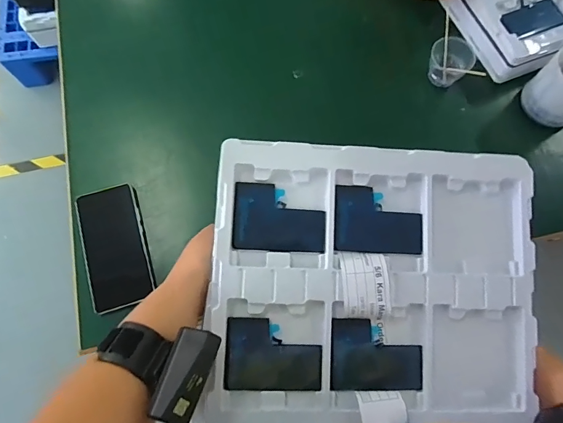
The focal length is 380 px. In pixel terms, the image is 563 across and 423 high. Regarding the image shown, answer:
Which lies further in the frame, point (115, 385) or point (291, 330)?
point (291, 330)

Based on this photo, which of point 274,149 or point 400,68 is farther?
point 400,68

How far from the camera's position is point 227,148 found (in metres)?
0.377

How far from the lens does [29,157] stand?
4.803ft

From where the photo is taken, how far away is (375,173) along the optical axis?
38.6cm

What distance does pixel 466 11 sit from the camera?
595 millimetres

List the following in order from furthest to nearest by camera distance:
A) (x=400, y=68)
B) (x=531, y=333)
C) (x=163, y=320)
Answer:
(x=400, y=68)
(x=531, y=333)
(x=163, y=320)

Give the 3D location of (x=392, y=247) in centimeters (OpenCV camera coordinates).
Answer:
(11.4, 3.7, 38.6)

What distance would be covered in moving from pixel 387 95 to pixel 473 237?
0.334 m

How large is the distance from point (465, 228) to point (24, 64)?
162.0 centimetres

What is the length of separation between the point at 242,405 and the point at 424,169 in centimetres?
29.0

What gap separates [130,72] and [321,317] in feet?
1.710

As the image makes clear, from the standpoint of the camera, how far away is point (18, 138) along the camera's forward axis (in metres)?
1.453

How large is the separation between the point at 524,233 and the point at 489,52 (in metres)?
0.352

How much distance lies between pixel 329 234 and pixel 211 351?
0.152 m

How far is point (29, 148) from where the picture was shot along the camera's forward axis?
4.787 ft

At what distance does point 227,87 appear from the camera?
701 mm

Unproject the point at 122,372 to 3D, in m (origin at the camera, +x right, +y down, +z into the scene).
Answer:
(-0.121, 0.123, 0.299)

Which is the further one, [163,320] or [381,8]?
[381,8]

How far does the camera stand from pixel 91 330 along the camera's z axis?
19.38 inches

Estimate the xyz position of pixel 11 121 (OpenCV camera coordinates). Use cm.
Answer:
(-97.6, -32.7, 143.9)

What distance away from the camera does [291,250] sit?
0.379 m

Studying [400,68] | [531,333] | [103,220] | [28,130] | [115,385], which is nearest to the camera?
[115,385]
